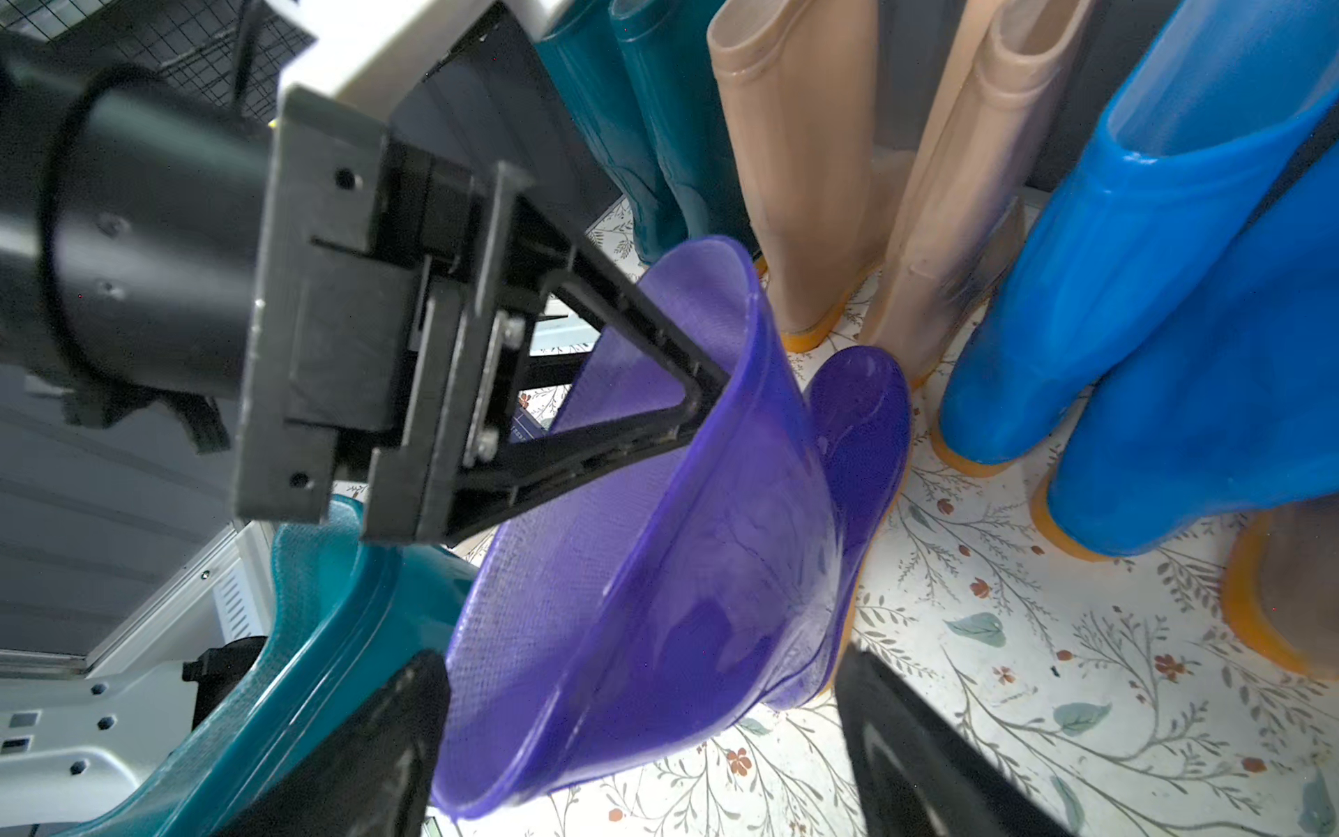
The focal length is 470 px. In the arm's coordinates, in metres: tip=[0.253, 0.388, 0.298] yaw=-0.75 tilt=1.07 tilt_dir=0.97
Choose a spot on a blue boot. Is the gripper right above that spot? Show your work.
Blue boot: pixel (1155, 210)
Going straight down, the gripper lands at: (761, 727)
Error right in the image ~ 0.158 m
Error up in the image ~ 0.122 m
Image right, in the arm's axes = (cos(yaw), sin(yaw)) = (cos(-0.75), sin(-0.75)) = (0.732, -0.682)
Image up, in the arm's axes = (-sin(yaw), cos(yaw)) = (0.682, 0.732)
Move = error right * image right + error up * image up = 0.158 * (0.732, -0.682) + 0.122 * (0.682, 0.732) = (0.199, -0.018) m
Target = tip + move = (0.253, 0.388) + (0.199, -0.018) = (0.452, 0.370) m
Length of the move = sqrt(0.199**2 + (-0.018)**2) = 0.200 m
Lined up (within 0.02 m)? 0.200 >= 0.02, so no
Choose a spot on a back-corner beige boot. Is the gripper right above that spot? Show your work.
Back-corner beige boot: pixel (792, 50)
Going straight down, the gripper lands at: (761, 727)
Error right in the image ~ 0.070 m
Error up in the image ~ 0.272 m
Image right, in the arm's axes = (cos(yaw), sin(yaw)) = (cos(-0.75), sin(-0.75)) = (0.732, -0.682)
Image up, in the arm's axes = (-sin(yaw), cos(yaw)) = (0.682, 0.732)
Move = error right * image right + error up * image up = 0.070 * (0.732, -0.682) + 0.272 * (0.682, 0.732) = (0.237, 0.151) m
Target = tip + move = (0.253, 0.388) + (0.237, 0.151) = (0.490, 0.539) m
Length of the move = sqrt(0.237**2 + 0.151**2) = 0.281 m
Lined up (within 0.02 m)? 0.281 >= 0.02, so no
